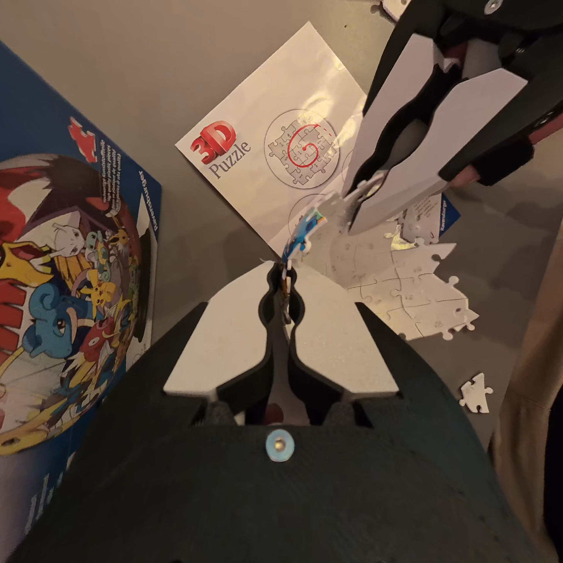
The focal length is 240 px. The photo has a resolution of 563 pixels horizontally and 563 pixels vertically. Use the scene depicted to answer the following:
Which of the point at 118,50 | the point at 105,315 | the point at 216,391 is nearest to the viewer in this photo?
the point at 216,391

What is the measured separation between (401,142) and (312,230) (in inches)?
3.74

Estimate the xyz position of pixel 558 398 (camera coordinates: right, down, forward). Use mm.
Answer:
(281, 119, 240)

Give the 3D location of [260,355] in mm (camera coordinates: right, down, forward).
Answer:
(-6, 23, 73)

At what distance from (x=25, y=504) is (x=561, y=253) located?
1.449 ft

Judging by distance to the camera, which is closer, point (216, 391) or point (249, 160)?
point (216, 391)

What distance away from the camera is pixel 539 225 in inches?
9.05

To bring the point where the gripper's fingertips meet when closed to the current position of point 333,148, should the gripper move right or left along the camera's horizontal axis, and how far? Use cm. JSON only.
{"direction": "right", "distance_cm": 4.4}

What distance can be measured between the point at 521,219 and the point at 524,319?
98 mm

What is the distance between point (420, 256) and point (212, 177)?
0.17 m

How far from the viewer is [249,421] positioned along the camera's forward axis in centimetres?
20.9

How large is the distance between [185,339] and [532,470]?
0.38m

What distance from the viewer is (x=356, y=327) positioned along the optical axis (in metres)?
0.08

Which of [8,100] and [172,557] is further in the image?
[8,100]

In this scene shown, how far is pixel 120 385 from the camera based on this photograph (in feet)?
0.21

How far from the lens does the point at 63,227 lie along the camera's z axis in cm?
9.5

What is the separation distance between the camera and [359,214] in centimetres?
15.5

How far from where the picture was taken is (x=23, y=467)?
0.09 meters

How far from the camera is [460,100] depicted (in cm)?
10.9

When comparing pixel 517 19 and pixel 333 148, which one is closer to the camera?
pixel 517 19

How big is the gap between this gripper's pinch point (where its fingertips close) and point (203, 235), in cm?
8.8

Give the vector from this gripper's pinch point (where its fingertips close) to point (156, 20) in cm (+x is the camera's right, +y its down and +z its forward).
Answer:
(-9.5, -18.8, 3.7)

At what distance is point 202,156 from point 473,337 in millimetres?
297

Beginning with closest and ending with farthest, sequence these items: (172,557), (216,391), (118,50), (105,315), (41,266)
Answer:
(172,557) < (216,391) < (41,266) < (105,315) < (118,50)

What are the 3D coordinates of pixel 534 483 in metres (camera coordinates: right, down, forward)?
(0.263, 0.210, 0.246)

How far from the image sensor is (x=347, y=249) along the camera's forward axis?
0.580 feet

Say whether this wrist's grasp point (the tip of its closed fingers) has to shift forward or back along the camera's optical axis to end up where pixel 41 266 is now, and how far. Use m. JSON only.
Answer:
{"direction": "back", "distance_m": 0.056}
